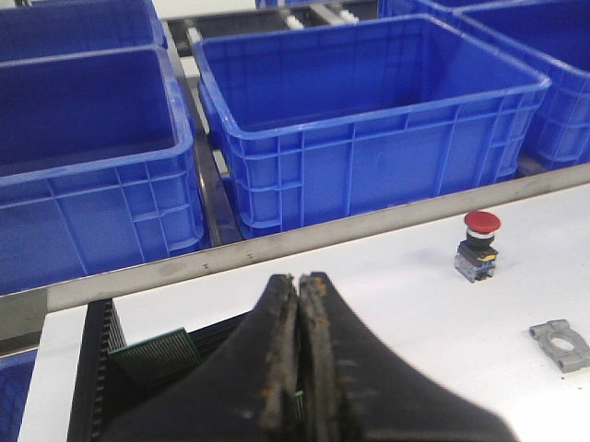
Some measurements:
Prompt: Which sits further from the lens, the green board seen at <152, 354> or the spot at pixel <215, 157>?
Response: Between the spot at pixel <215, 157> and the green board seen at <152, 354>, the one lying at greater depth is the spot at pixel <215, 157>.

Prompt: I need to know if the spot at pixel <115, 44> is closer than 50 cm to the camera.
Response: nope

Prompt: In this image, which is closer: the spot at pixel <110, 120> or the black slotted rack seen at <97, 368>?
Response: Between the spot at pixel <110, 120> and the black slotted rack seen at <97, 368>, the lens is nearest to the black slotted rack seen at <97, 368>.

